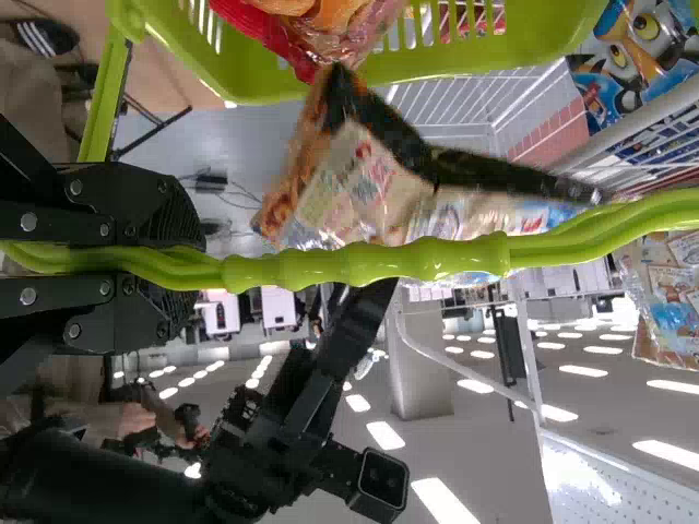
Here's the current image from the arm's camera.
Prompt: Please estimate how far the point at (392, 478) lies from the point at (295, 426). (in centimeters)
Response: 13.7 cm

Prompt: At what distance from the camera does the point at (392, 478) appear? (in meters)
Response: 0.383 m

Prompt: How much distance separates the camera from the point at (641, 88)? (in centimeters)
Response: 39.8 cm

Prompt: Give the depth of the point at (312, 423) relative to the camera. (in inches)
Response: 12.3 in

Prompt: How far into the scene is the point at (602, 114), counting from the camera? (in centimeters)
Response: 45.5 cm

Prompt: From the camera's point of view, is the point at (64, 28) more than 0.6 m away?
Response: Yes

